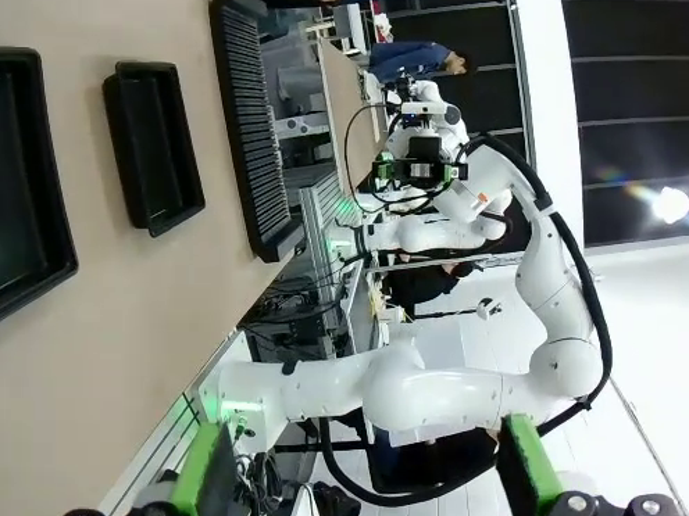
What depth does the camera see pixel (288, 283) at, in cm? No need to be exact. Its depth is about 218 cm.
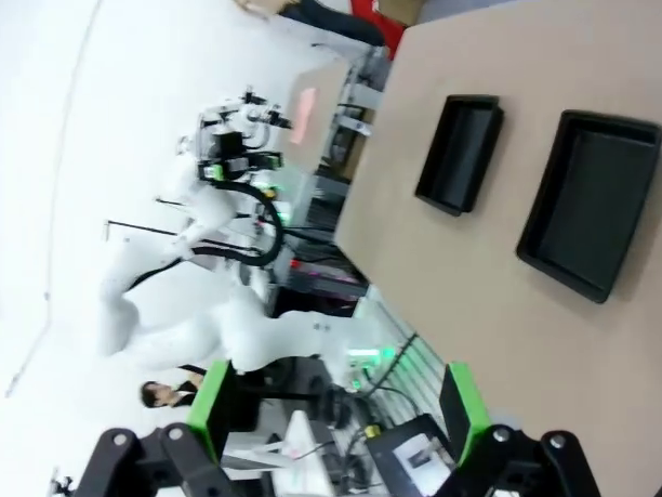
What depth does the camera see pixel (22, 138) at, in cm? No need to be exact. Its depth is about 231 cm.
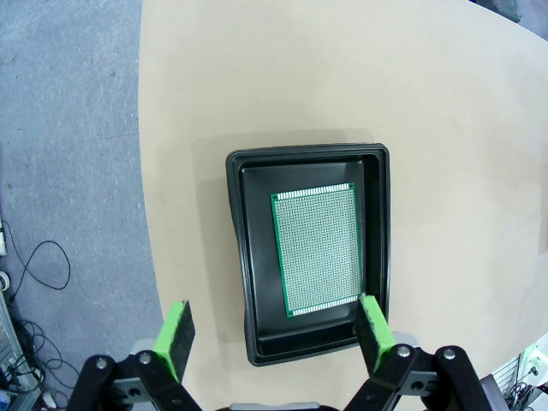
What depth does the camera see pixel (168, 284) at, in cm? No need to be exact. Its depth is about 26 cm.
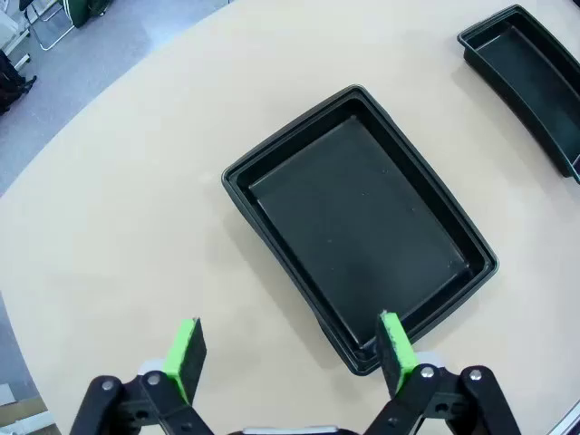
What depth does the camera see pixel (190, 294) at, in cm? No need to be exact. Its depth is about 27 cm.
